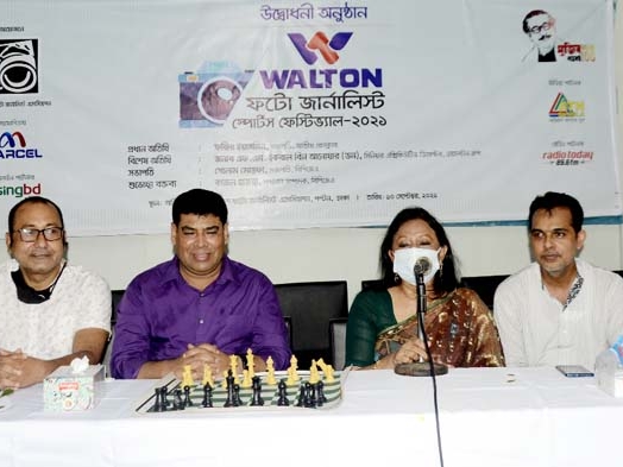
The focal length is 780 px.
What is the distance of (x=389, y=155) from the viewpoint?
13.6 ft

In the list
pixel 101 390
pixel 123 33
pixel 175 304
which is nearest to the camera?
pixel 101 390

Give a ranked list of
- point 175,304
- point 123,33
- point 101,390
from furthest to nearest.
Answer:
1. point 123,33
2. point 175,304
3. point 101,390

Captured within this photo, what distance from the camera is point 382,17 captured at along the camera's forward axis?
13.6 feet

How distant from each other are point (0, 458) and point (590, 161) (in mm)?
3411

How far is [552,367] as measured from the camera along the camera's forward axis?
7.66ft

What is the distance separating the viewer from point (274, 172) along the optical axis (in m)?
4.12

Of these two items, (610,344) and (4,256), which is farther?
(4,256)

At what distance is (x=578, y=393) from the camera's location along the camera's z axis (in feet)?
6.50

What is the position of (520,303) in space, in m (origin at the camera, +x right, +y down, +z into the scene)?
(0.80, 0.27, 3.01)

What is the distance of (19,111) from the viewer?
158 inches

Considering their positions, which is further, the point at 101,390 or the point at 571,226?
the point at 571,226

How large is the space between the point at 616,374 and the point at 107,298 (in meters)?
1.81

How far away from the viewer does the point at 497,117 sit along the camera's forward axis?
418 centimetres

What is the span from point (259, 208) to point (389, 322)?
1.45 metres

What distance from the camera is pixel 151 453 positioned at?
1802 mm

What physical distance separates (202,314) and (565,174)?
7.52 feet

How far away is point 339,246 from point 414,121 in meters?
0.78

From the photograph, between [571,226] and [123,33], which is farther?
[123,33]

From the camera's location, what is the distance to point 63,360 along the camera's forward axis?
8.51 feet

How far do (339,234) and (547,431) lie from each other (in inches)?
98.8

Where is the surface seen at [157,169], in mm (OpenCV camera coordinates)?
(-805, -336, 4071)

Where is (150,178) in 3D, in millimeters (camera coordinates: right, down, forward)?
(-842, -286, 4071)
